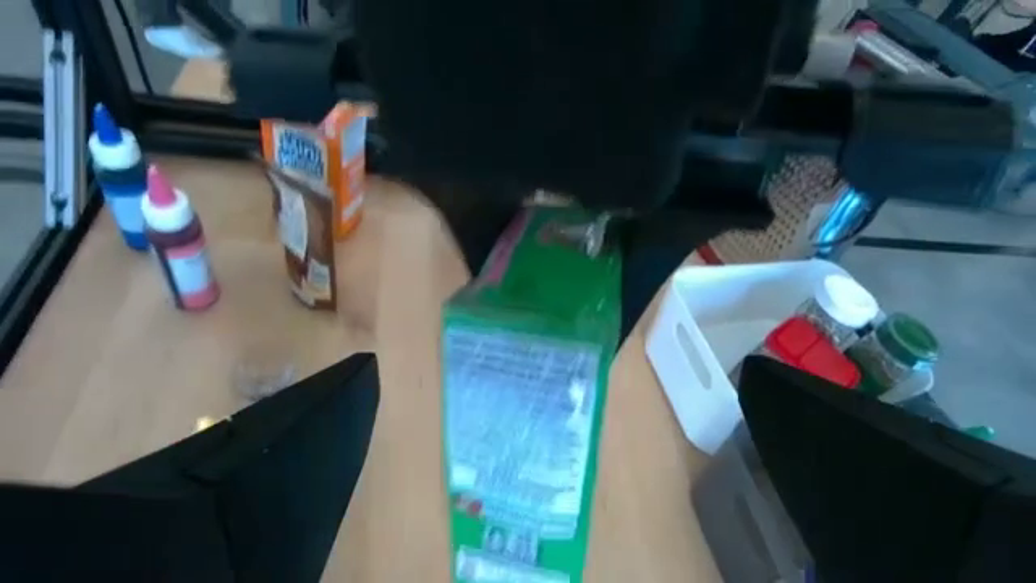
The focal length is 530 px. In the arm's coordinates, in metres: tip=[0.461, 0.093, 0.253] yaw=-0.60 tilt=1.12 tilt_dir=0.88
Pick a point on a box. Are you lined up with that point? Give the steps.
Box: at (526, 412)
Where the gripper would land, going straight down: (566, 377)
Gap right in the image ~ -0.004 m
Gap up in the image ~ 0.004 m
Image right, in the arm's axes = (cos(yaw), sin(yaw)) = (cos(-0.60), sin(-0.60)) = (0.825, -0.565)
Image up, in the arm's axes = (-sin(yaw), cos(yaw)) = (0.565, 0.825)
Move = gap right * image right + gap up * image up = -0.004 * (0.825, -0.565) + 0.004 * (0.565, 0.825) = (-0.001, 0.006) m
New position = tip + move = (0.461, 0.093) + (-0.001, 0.006) = (0.460, 0.099) m
Distance to move = sqrt((-0.001)**2 + 0.006**2) = 0.006 m
Lined up (within 0.02 m)? 0.006 < 0.02, so yes
